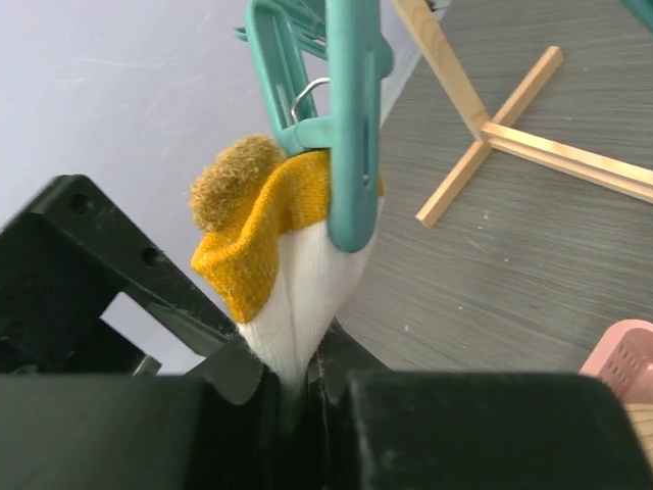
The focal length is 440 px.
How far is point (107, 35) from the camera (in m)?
0.535
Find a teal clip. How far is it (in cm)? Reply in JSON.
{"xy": [342, 132], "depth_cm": 8.3}
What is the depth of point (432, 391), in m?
0.033
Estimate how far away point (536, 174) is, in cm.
51.1
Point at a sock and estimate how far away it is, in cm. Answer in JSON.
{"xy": [270, 262], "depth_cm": 8.1}
